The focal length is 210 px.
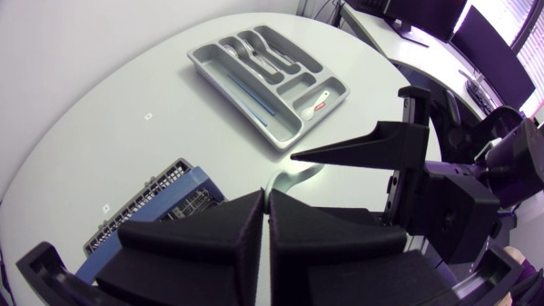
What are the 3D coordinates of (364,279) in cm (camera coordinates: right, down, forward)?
(2.0, 2.8, 3.6)

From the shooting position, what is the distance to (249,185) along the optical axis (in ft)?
1.270

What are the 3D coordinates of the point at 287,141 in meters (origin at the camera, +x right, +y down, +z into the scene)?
(0.030, -0.023, 0.404)

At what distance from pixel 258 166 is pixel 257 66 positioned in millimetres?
283

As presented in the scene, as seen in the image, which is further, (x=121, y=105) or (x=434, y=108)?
(x=434, y=108)

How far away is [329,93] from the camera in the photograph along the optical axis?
1.737 ft

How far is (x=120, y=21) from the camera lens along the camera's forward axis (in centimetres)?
37.9

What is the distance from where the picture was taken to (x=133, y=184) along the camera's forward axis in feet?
1.124

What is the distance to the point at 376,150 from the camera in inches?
4.58

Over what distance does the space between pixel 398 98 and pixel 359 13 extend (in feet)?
2.434

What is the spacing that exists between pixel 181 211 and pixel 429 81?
1.398 metres

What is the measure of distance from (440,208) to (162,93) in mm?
559

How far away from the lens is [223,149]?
41.2 cm

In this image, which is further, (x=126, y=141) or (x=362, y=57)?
(x=362, y=57)

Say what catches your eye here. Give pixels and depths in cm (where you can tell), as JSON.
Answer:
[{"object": "blue utensil", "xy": [252, 94], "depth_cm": 48.5}, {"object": "grey drawer organizer", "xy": [216, 68]}]

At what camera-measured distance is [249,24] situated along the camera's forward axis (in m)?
0.653

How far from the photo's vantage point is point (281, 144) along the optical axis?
1.309 feet

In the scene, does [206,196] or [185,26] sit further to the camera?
[185,26]
